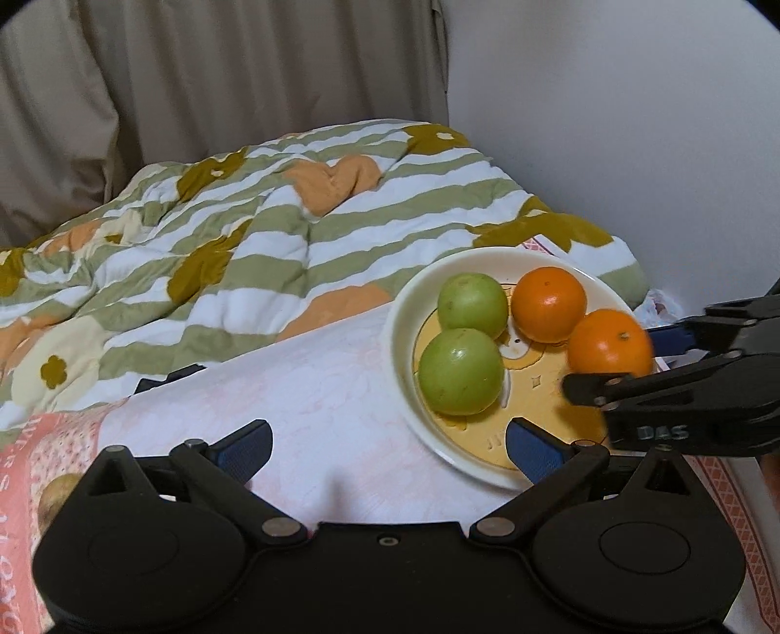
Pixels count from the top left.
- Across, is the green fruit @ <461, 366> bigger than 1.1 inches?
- yes
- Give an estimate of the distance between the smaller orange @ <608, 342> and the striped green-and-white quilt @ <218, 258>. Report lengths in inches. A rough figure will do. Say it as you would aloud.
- twenty-five inches
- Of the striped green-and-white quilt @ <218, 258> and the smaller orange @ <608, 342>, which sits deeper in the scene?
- the striped green-and-white quilt
